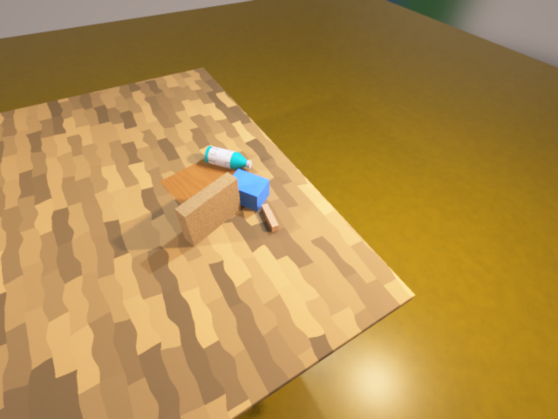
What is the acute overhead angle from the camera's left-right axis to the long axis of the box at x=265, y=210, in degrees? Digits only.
68
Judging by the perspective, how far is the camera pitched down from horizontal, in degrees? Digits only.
49
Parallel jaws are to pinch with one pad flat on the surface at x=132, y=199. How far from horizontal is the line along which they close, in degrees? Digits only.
90
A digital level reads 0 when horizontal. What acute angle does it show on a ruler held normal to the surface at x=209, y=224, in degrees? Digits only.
0
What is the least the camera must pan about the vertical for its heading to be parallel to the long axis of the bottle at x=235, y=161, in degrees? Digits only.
73
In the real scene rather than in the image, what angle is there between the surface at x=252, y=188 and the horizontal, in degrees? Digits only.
1
